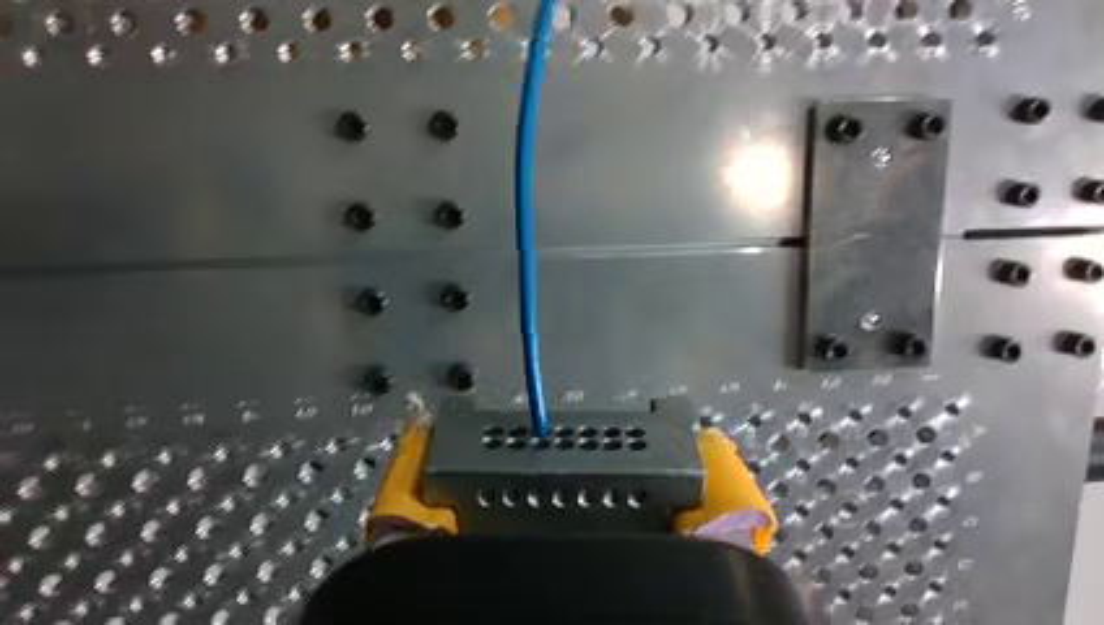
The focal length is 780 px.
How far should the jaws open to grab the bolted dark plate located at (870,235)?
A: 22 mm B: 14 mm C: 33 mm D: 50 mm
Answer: D
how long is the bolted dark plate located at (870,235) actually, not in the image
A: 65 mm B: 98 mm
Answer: B
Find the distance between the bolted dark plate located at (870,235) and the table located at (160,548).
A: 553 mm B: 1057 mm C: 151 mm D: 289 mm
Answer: D
